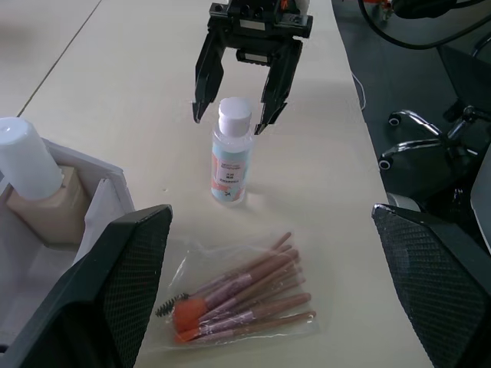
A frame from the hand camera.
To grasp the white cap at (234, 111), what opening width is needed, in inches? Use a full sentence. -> The white cap at (234, 111) measures 0.8 inches across.
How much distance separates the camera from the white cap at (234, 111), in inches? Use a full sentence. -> The white cap at (234, 111) is at a depth of 8.0 inches.
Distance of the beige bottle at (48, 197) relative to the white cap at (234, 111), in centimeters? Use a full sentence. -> The 3D distance between the white cap at (234, 111) and the beige bottle at (48, 197) comes to 12.4 centimeters.
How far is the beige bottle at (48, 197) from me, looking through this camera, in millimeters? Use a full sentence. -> The estimated depth of the beige bottle at (48, 197) from the camera is 174 millimeters.
